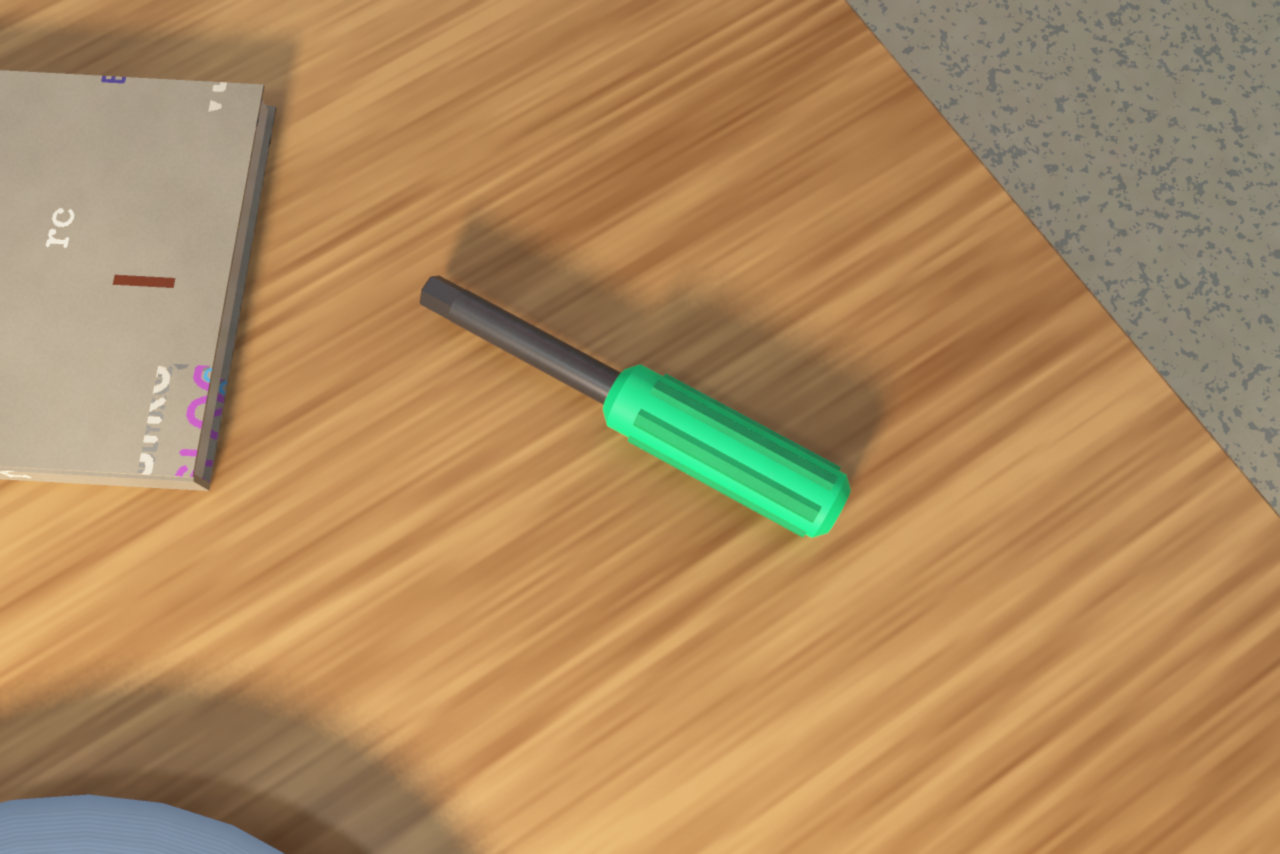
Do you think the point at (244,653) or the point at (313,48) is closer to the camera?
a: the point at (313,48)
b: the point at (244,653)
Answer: b
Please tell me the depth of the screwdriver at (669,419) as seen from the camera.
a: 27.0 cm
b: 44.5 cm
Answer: a
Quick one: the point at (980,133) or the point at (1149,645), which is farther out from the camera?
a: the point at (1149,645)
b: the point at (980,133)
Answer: b
